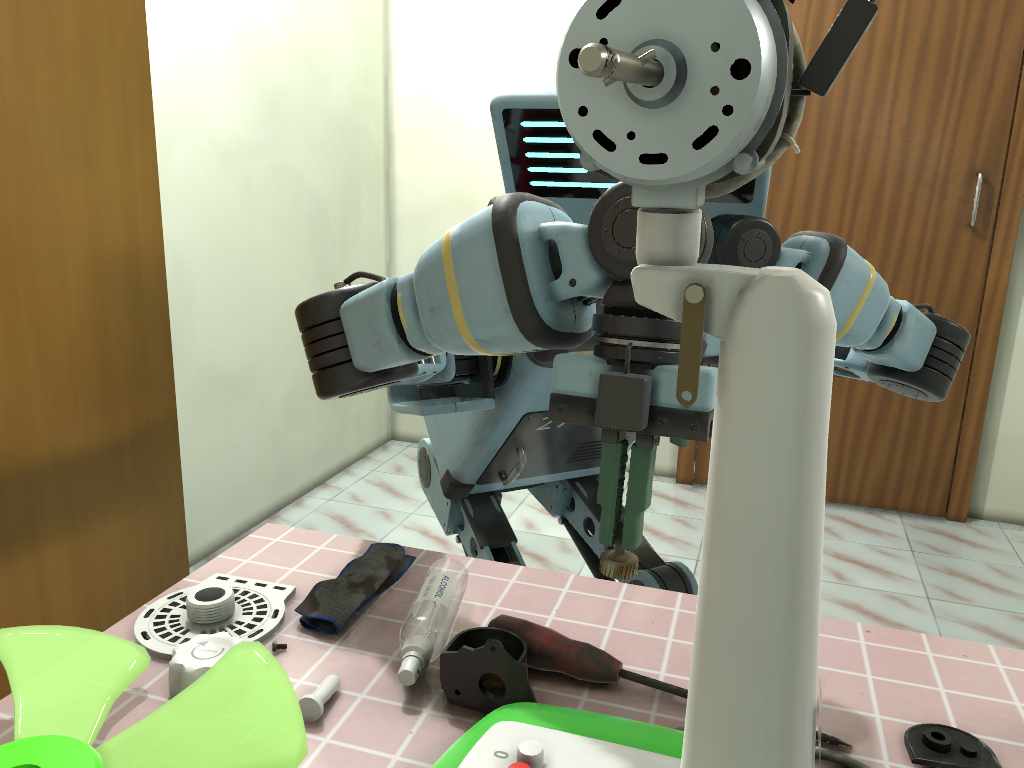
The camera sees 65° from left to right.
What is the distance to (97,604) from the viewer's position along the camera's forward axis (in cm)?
110.5

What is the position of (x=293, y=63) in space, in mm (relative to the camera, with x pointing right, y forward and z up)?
(-652, 2409, 957)

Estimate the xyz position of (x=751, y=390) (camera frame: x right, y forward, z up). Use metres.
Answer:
(0.090, 0.303, -0.002)

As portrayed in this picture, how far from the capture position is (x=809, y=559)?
0.313m

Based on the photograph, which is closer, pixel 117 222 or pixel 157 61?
pixel 117 222

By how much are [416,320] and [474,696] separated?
0.277m

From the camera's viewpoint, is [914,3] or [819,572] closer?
[819,572]

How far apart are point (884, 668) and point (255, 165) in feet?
6.994

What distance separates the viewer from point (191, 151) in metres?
2.038

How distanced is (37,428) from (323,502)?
67.17 inches

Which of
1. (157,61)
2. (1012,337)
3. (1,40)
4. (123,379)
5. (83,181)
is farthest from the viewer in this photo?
(1012,337)

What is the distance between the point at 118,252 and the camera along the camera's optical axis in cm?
107.7

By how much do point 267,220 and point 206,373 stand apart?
1.642ft

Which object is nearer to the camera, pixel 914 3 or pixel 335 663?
pixel 335 663

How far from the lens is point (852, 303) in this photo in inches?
34.38

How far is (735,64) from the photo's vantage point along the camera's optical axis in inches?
10.52

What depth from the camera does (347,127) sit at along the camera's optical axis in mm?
2737

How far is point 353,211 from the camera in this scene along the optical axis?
2.832 m

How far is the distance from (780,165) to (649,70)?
253.4 centimetres

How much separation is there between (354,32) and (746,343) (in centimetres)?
275.5

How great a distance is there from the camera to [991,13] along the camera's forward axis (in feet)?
7.570

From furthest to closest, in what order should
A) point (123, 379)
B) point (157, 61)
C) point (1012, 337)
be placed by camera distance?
1. point (1012, 337)
2. point (157, 61)
3. point (123, 379)

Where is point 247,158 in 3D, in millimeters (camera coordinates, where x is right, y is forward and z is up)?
(-738, 2251, 629)
